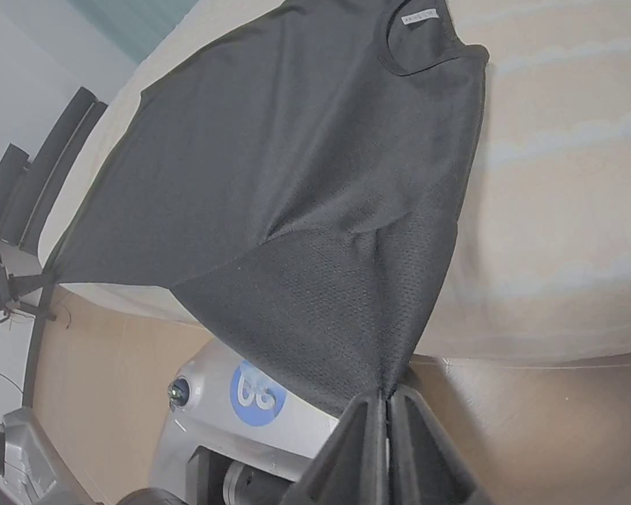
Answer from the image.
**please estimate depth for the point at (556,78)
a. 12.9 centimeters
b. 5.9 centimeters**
a. 12.9 centimeters

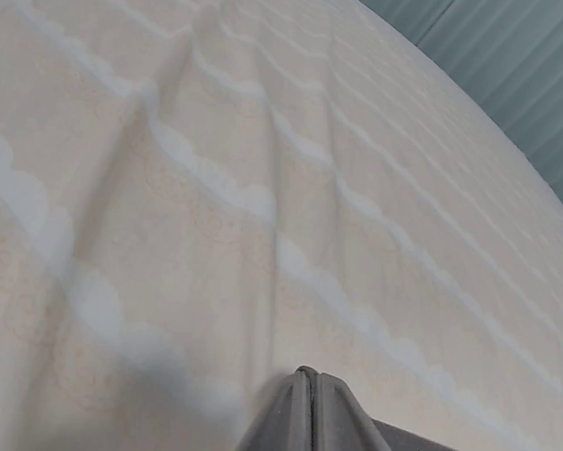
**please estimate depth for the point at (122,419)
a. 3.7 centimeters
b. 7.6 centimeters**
b. 7.6 centimeters

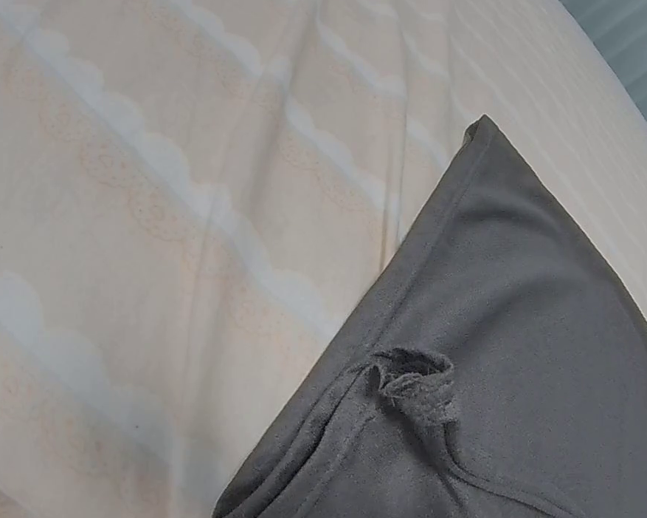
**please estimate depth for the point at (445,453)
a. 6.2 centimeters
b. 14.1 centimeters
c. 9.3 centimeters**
b. 14.1 centimeters

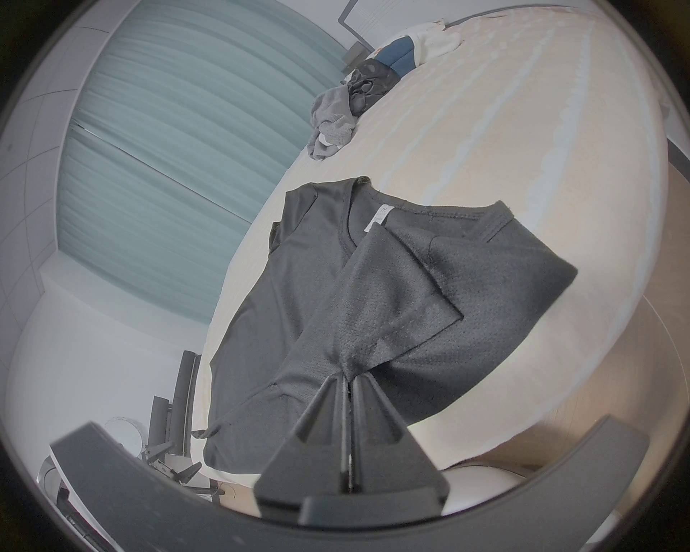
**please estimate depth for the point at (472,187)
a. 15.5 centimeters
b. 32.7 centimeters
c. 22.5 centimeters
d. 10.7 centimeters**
d. 10.7 centimeters

